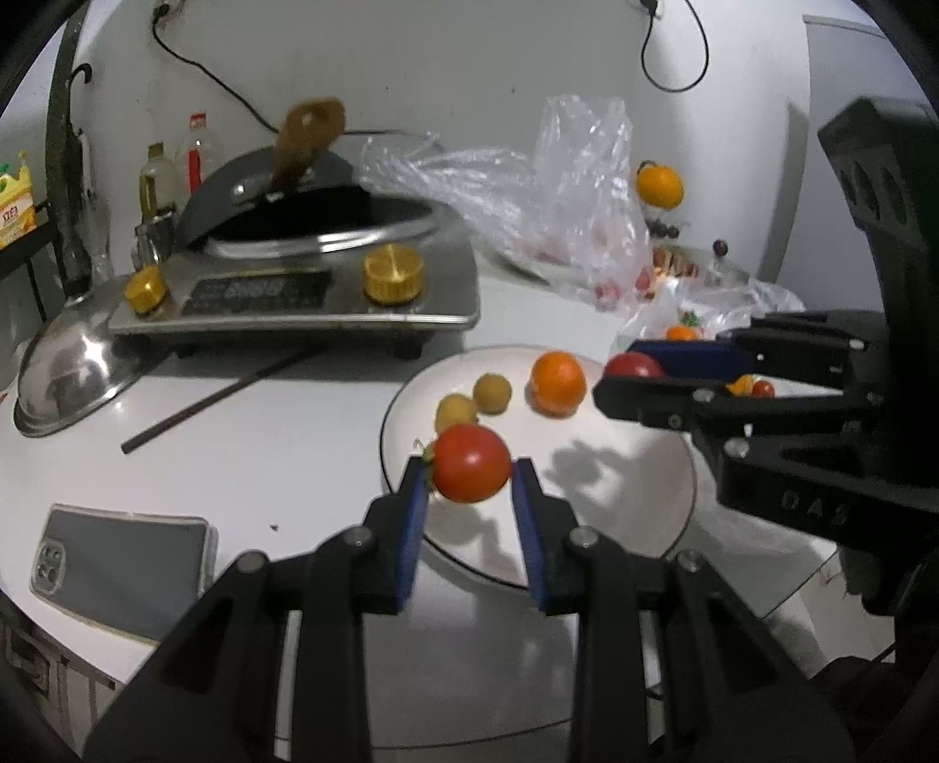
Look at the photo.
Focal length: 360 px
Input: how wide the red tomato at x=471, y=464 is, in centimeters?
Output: 2.5 cm
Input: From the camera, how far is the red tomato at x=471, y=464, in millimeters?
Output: 108 mm
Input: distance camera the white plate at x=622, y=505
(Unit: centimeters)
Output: 17.8 cm
